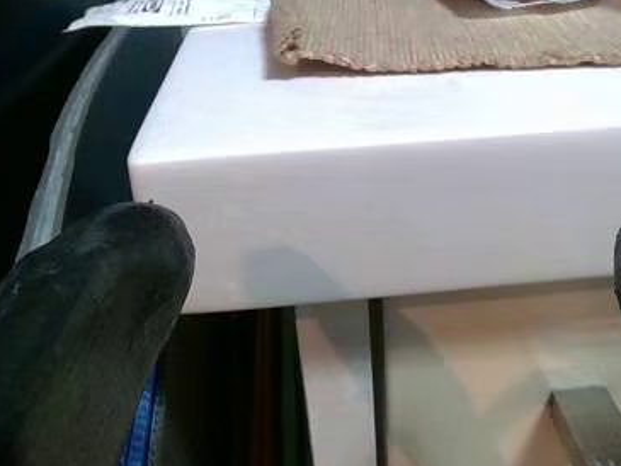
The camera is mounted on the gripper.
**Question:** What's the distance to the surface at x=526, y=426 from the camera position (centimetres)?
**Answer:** 19.9

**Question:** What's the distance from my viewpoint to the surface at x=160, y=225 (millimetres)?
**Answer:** 97

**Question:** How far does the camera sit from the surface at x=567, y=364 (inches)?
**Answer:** 7.3

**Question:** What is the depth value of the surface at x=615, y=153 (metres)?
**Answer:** 0.139

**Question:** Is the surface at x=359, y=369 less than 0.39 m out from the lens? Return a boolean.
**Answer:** true

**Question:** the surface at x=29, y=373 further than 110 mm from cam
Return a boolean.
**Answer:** false

